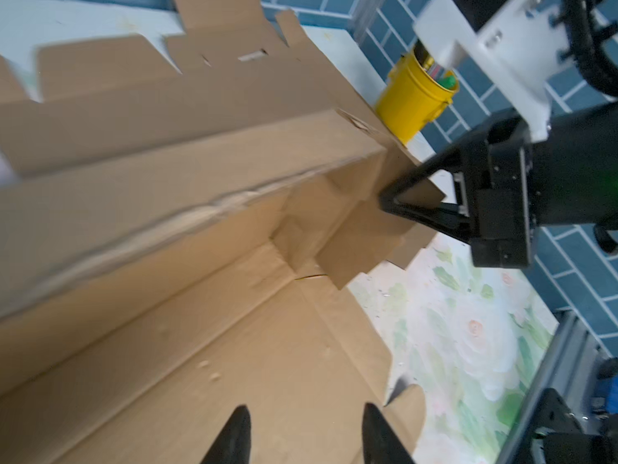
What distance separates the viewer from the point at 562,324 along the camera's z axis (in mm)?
522

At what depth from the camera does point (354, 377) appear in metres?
0.29

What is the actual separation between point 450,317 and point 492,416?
0.400 ft

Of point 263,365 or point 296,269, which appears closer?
point 263,365

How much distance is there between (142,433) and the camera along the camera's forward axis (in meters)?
0.20

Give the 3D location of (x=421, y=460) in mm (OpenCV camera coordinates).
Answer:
(119, 225, 279)

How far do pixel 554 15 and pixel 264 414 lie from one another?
30.7 cm

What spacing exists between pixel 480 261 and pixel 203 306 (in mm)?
225

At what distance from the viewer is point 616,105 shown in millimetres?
145

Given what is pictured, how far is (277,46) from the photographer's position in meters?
0.51

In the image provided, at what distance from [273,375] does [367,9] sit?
753 millimetres

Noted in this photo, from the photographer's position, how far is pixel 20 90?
0.27 metres

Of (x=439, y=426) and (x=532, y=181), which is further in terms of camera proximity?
(x=439, y=426)

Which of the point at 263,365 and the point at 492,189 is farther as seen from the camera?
the point at 263,365

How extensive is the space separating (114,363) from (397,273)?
0.33 m

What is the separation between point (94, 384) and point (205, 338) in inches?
3.27

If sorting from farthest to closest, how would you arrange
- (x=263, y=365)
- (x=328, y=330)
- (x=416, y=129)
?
(x=416, y=129)
(x=328, y=330)
(x=263, y=365)

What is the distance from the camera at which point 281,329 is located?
27.7 centimetres

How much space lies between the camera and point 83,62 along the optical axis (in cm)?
31.0

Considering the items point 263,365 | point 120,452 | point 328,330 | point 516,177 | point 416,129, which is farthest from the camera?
point 416,129

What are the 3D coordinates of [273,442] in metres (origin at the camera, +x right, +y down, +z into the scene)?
(-0.031, 0.171, 0.229)

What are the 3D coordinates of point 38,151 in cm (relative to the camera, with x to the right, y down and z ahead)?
(-25.1, -6.9, 25.9)

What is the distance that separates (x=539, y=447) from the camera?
1.113 ft
